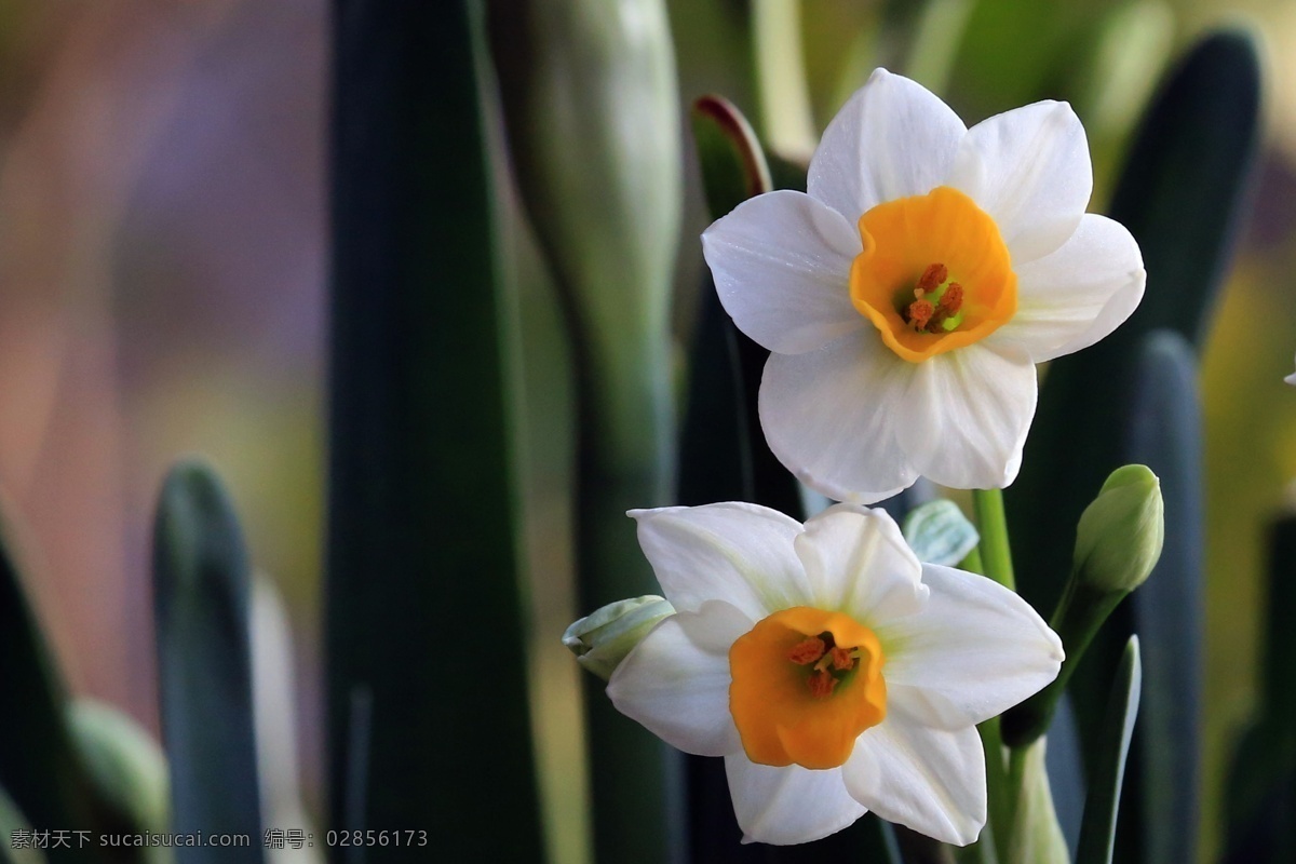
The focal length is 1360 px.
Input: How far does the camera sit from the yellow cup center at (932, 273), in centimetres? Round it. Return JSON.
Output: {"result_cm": 11}
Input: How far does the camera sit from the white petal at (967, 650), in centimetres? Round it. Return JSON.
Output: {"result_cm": 11}
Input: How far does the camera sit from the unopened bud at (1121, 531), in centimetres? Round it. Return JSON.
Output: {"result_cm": 12}
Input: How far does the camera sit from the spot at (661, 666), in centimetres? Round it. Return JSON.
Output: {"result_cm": 11}
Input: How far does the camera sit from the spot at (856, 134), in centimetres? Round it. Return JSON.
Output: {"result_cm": 11}
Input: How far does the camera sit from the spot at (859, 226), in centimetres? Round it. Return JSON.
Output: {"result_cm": 11}
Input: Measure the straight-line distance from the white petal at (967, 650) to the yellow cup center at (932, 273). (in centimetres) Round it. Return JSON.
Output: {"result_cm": 3}
